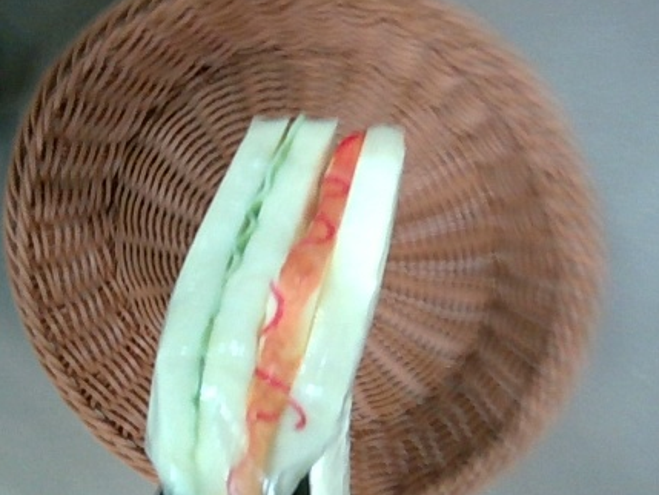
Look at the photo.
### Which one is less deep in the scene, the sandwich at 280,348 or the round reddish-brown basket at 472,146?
the sandwich

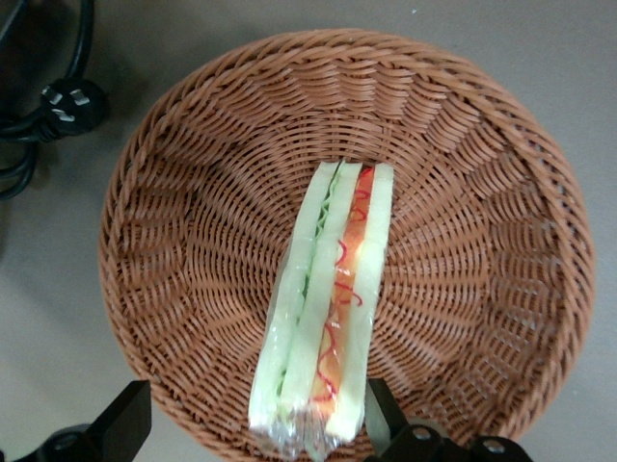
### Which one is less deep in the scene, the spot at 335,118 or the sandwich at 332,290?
the sandwich at 332,290

